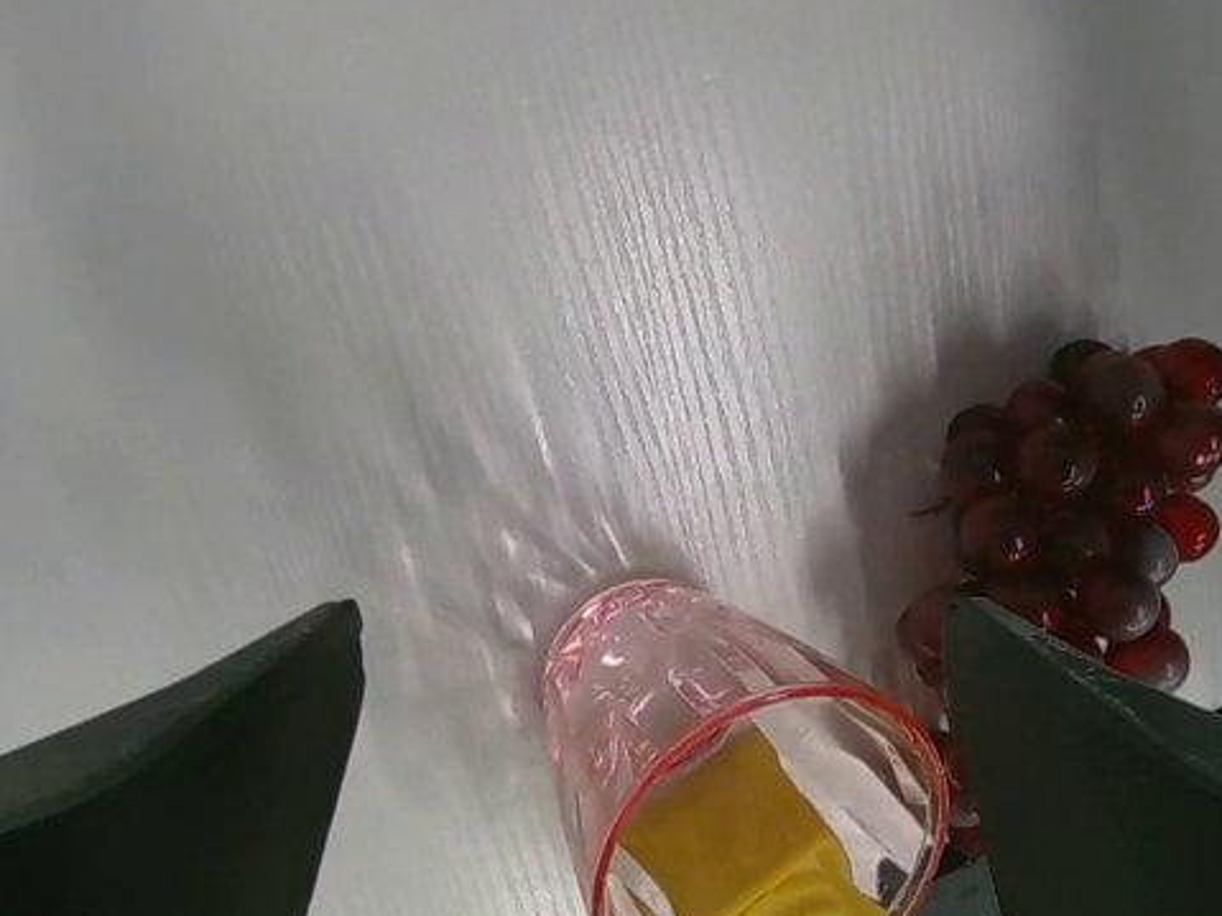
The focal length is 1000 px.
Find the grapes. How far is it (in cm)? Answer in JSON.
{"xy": [1088, 501], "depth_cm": 26.9}
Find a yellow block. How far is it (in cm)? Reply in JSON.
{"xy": [761, 909], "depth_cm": 26.3}
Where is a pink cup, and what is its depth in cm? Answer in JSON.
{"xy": [730, 807], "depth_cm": 28.3}
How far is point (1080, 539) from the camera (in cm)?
26.6
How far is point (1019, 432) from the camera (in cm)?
27.4
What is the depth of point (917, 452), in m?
0.30
